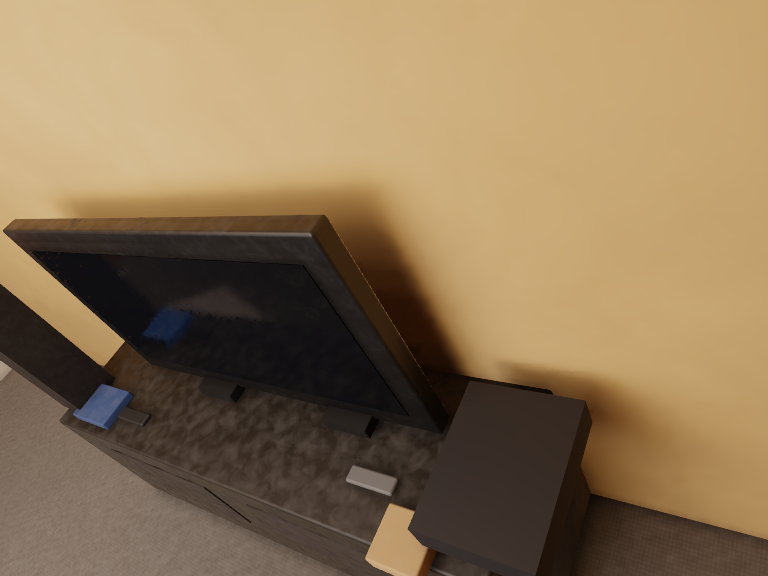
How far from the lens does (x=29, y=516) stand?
2.880m

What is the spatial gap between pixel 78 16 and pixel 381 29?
69.6 centimetres

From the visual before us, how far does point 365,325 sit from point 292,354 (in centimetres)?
36.1

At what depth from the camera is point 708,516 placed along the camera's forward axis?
1629 millimetres

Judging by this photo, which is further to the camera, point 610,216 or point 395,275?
point 395,275

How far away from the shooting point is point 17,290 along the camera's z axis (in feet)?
10.062

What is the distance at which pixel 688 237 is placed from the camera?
36.72 inches

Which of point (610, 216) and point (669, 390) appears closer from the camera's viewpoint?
point (610, 216)

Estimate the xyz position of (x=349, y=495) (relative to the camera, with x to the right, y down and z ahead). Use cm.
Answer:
(-9.0, 54.3, 150.7)

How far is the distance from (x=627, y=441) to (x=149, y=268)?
1.318 metres

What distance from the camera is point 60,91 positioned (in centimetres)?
141.1

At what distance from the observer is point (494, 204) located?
1065 mm

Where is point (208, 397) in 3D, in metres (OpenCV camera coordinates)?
(-0.611, 0.381, 2.004)

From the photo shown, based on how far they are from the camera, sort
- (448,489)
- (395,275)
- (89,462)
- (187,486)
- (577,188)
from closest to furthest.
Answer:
1. (577,188)
2. (448,489)
3. (395,275)
4. (187,486)
5. (89,462)

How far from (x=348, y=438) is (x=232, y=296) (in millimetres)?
547

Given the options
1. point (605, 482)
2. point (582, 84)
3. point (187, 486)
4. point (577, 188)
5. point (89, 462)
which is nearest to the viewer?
point (582, 84)

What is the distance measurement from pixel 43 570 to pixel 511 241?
2.683 m

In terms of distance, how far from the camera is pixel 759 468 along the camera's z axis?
1.341 metres

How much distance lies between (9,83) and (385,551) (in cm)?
149.7

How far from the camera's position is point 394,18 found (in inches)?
33.94

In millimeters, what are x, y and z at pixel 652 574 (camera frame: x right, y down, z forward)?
(763, 814, 1636)

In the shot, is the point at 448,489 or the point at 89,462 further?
the point at 89,462

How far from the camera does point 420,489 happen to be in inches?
56.53
